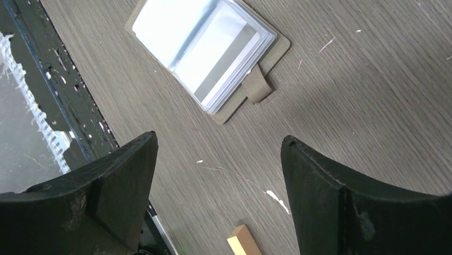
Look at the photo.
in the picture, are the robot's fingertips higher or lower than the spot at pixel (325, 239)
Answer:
higher
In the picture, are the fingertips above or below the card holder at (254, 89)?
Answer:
below
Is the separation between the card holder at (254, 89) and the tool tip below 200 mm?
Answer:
yes
